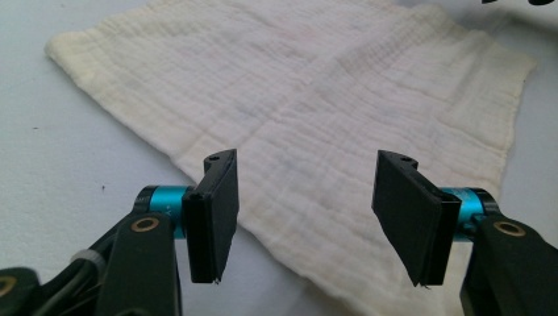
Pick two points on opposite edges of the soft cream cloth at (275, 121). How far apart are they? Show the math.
Actual span ≈ 30.4 cm
Endpoints: (47, 52), (498, 190)
Span in pixels = √((498 - 47)² + (190 - 52)²) = 472 px
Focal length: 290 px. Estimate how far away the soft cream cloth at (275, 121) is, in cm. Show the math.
Distance = focal length × actual span / span in pixels = 290 × 30.4 / 472 = 18.7 cm
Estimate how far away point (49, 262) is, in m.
0.12
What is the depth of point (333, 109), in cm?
19.3
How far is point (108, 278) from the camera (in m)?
0.05
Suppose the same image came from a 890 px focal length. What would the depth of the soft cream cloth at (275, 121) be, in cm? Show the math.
Distance = focal length × actual span / span in pixels = 890 × 30.4 / 472 = 57.3 cm
